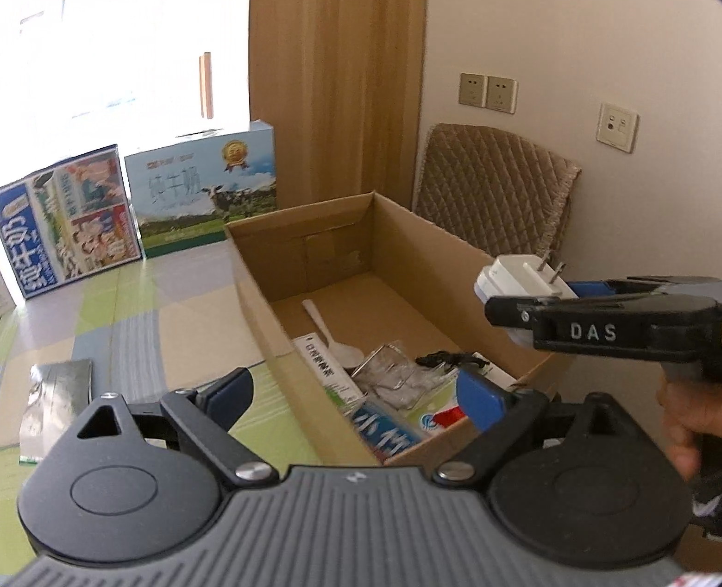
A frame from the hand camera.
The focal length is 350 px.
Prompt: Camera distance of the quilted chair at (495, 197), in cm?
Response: roughly 70.1 cm

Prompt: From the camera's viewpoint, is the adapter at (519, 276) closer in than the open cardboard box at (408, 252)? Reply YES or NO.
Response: YES

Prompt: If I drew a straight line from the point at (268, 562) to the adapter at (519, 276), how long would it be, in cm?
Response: roughly 19.1 cm

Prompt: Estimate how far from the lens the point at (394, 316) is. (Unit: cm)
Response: roughly 43.9 cm

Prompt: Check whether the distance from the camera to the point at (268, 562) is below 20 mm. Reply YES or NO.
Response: NO

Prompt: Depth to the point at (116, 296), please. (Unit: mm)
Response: roughly 447 mm

